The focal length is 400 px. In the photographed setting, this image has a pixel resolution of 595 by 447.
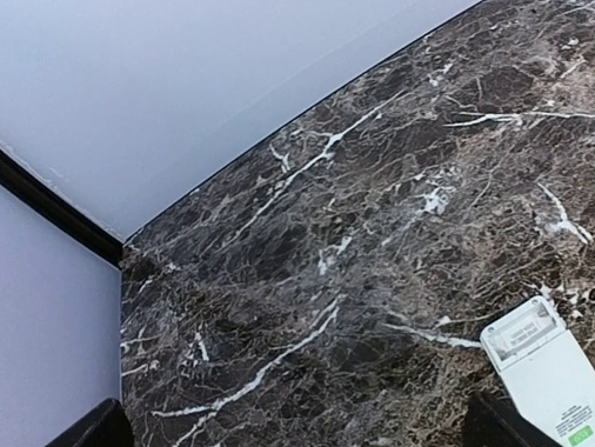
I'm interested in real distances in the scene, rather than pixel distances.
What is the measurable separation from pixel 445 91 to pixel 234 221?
0.941 ft

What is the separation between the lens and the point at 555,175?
291mm

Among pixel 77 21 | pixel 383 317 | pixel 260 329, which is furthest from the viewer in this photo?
pixel 77 21

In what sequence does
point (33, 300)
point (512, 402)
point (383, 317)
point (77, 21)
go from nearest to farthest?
point (512, 402) → point (383, 317) → point (77, 21) → point (33, 300)

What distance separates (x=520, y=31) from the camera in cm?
40.2

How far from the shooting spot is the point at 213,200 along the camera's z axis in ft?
1.72

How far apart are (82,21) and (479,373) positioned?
539mm

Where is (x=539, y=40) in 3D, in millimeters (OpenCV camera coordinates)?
(283, -209, 378)

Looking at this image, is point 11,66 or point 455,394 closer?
point 455,394

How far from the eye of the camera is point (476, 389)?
0.792ft

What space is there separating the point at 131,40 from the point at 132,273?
0.31 metres

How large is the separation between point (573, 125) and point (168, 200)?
1.787ft

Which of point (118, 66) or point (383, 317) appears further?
point (118, 66)

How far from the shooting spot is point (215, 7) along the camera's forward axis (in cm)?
43.6

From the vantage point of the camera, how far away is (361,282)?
0.34 meters

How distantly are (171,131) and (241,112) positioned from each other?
10.2 cm

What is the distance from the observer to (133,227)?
0.62 metres

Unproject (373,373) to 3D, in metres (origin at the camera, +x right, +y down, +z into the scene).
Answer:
(0.058, 0.114, 0.289)

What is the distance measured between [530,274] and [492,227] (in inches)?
2.12

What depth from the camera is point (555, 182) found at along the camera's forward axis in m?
0.29

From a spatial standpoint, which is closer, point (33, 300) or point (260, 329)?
point (260, 329)

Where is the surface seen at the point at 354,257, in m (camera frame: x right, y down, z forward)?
(0.051, 0.030, 0.360)

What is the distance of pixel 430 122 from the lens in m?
0.40
